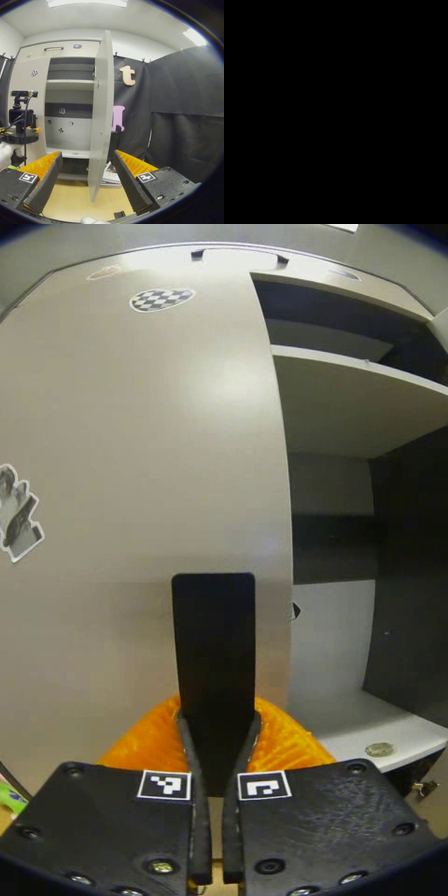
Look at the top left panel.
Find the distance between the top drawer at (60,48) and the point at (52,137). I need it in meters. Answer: 0.776 m
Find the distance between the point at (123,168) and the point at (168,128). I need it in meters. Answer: 1.073 m
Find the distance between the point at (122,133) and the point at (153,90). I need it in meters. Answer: 0.696 m
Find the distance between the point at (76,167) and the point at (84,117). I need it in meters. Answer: 0.479 m
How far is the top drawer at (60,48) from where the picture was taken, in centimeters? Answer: 39.7 cm
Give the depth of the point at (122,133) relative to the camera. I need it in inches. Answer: 44.0 in
